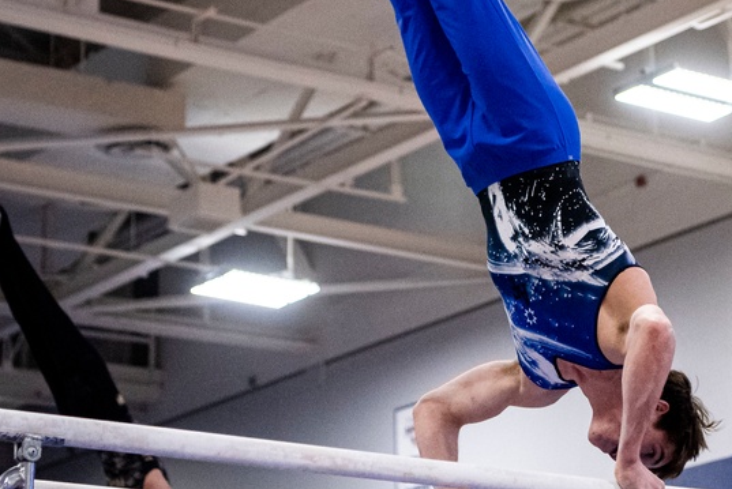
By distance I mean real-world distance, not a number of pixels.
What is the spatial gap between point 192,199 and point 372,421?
10.8ft

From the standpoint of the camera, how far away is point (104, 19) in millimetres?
7874

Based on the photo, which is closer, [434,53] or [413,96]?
[434,53]

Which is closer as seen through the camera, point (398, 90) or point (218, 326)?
point (398, 90)

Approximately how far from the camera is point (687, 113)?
349 inches

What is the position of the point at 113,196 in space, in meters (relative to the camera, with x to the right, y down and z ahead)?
(-1.64, -0.31, 10.44)

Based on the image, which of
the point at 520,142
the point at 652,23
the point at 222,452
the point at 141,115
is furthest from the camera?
the point at 141,115

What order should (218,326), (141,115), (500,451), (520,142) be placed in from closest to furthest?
(520,142) < (141,115) < (500,451) < (218,326)

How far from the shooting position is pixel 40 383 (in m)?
14.8

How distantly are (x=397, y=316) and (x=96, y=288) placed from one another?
7.73 feet

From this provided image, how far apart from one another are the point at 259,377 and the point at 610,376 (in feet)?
34.7

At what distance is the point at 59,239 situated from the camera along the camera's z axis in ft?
41.4

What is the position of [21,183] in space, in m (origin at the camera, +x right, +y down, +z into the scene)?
(-2.17, -0.39, 10.12)

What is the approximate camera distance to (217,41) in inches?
323

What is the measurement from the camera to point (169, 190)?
10.6 meters

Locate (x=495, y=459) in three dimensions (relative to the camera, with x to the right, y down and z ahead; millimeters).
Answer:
(909, 1510, 11327)

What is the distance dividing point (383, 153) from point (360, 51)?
78 centimetres

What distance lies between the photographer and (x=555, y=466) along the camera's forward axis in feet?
35.7

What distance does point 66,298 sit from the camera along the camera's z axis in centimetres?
1214

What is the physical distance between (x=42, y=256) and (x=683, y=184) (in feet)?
16.0

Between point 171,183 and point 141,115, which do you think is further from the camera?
point 171,183

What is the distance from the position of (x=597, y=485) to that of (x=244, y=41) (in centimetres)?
624

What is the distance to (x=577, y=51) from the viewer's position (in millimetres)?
8468
